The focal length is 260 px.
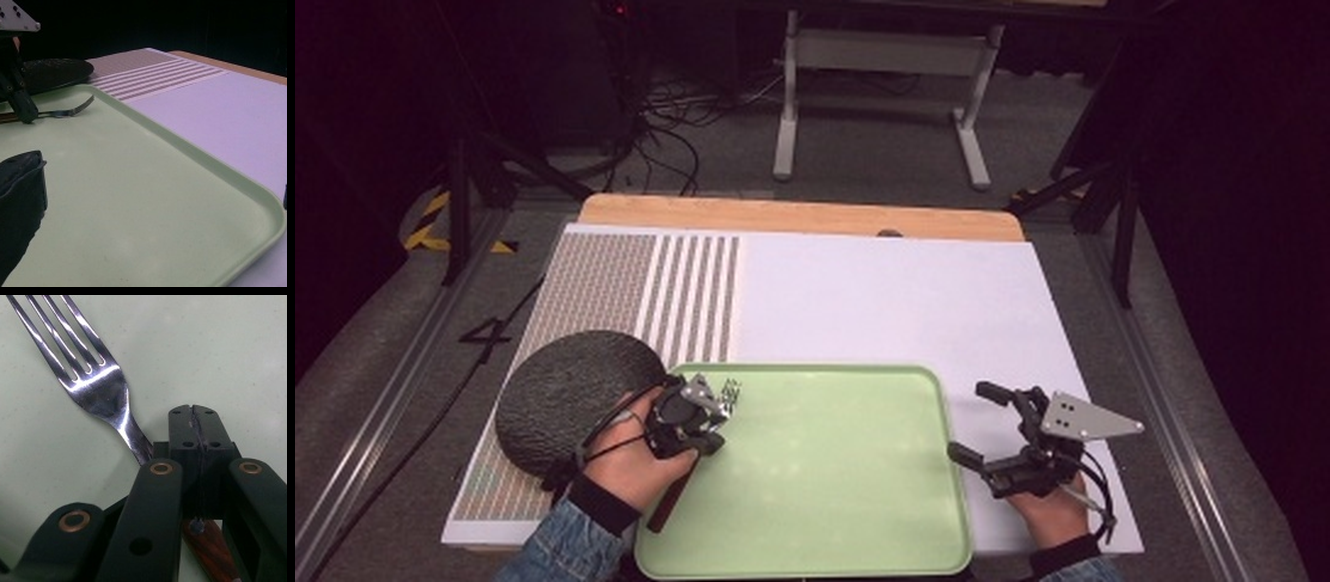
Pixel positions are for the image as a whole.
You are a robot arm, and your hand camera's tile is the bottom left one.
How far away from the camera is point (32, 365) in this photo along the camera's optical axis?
0.116m

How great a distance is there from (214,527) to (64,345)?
9.7cm

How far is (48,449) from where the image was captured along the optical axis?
111 millimetres

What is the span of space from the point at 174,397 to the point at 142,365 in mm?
19

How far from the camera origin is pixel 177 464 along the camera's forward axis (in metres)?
0.075

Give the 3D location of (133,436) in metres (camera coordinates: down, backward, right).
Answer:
(-0.001, -0.110, -0.004)

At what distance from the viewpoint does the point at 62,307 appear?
0.120 meters

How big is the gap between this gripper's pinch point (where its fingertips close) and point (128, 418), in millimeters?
24

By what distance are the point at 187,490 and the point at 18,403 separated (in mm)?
80

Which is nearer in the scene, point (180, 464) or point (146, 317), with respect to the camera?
point (180, 464)

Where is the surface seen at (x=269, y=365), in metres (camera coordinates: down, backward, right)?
(-0.033, -0.113, 0.058)

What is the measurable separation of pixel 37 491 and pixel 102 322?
0.077 m

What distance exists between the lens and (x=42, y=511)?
108 mm

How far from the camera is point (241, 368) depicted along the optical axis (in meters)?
0.113

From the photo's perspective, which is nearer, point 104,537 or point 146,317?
point 104,537

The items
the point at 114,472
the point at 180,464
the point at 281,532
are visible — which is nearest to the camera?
the point at 281,532

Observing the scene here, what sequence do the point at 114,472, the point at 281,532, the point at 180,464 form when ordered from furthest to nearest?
the point at 114,472 → the point at 180,464 → the point at 281,532

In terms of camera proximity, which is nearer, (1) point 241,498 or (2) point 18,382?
(1) point 241,498

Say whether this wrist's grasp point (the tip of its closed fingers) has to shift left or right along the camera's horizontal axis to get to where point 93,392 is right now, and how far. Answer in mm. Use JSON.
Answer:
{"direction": "left", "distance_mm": 38}

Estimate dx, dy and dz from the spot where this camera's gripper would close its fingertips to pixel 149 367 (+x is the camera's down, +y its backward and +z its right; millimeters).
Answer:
(-27, -8, -15)

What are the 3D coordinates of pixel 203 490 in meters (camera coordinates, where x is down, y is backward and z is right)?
(0.016, -0.079, 0.019)

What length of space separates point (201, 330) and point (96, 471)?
7.8 centimetres

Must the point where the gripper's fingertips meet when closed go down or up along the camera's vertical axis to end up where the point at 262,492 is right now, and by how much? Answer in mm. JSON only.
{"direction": "down", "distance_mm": 18}

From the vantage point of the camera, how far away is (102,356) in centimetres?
11.5

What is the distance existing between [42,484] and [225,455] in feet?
0.243

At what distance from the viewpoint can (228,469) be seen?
0.073 metres

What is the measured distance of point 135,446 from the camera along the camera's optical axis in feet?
0.359
